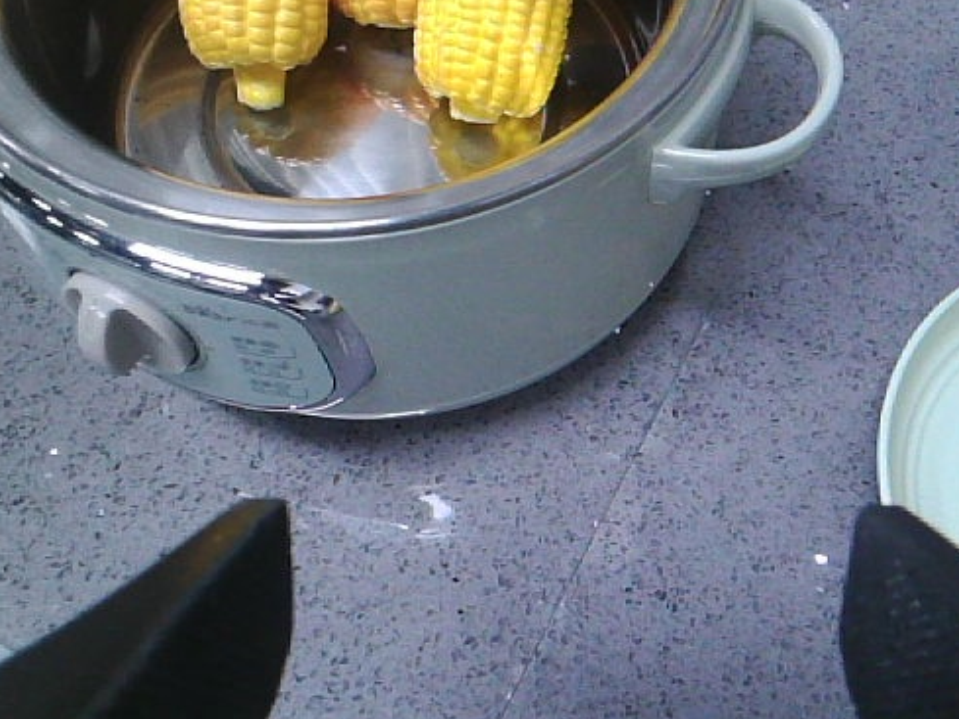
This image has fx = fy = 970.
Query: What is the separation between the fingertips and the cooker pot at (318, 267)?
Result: 15.0 cm.
